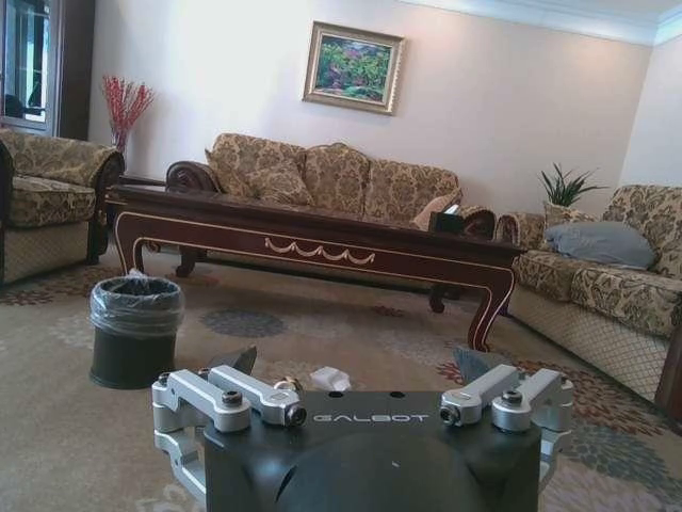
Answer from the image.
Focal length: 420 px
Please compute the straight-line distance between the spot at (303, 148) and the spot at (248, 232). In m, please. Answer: 1.936 m
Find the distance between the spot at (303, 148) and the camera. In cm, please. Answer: 346.2 cm
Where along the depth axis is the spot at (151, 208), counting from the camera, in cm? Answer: 167.1 cm
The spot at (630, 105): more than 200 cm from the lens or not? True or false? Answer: true
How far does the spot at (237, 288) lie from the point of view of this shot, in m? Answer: 2.370 m
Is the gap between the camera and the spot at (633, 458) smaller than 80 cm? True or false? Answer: false
